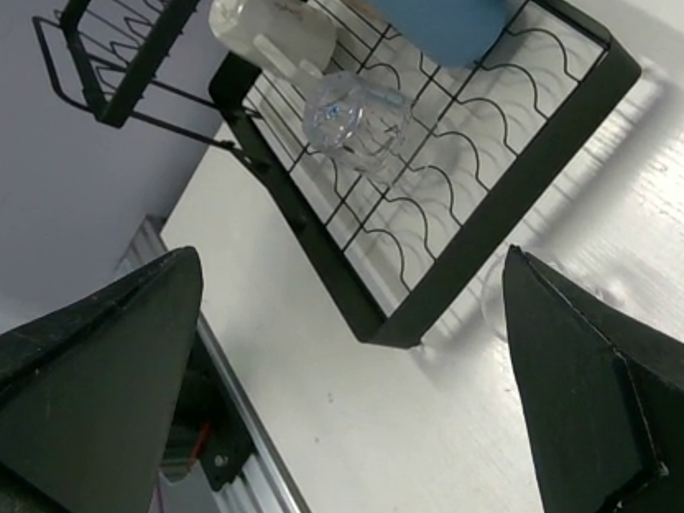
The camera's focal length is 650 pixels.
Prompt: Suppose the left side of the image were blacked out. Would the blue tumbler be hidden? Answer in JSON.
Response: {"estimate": "no"}

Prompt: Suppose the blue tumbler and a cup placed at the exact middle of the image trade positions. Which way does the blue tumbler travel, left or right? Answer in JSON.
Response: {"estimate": "left"}

